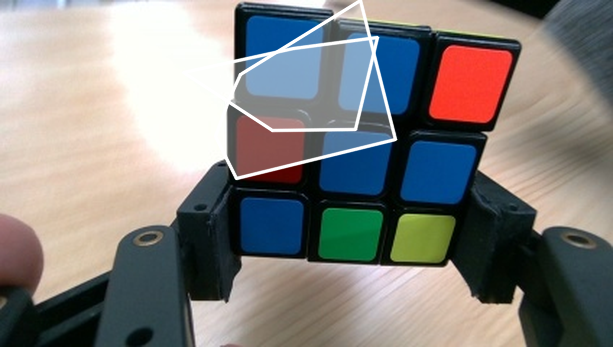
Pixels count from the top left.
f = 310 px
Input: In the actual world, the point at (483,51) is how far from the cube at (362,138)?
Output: The distance separating the point at (483,51) and the cube at (362,138) is roughly 0.032 m.
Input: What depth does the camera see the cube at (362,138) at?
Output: Measured from the camera, the cube at (362,138) is 0.074 m away.
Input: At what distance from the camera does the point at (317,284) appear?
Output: By my estimate, the point at (317,284) is 0.135 m from the camera.
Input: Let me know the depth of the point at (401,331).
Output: The point at (401,331) appears at a camera distance of 0.124 m.
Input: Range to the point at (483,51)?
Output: Seen from the camera, the point at (483,51) lies at a depth of 0.068 m.
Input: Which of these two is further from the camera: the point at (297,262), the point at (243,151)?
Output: Seen from the camera, of the point at (297,262) and the point at (243,151) the further one is the point at (297,262).
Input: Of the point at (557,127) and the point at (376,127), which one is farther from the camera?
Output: From the camera's viewpoint, the farther of the point at (376,127) and the point at (557,127) is the point at (557,127).
